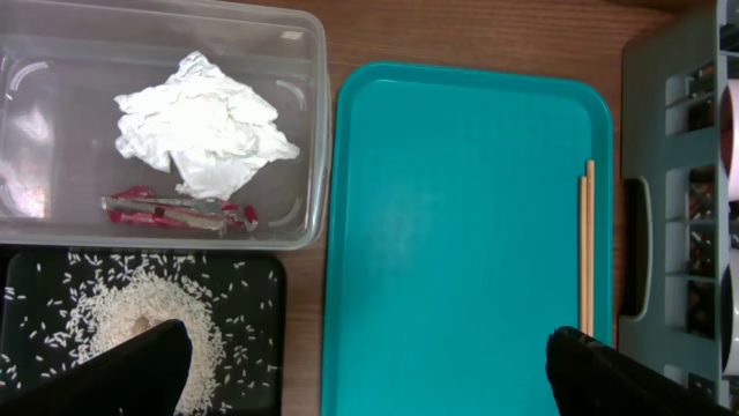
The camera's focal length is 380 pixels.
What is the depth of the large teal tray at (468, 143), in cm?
41.0
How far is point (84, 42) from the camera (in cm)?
32.6
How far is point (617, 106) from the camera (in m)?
0.434
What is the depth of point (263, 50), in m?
0.333
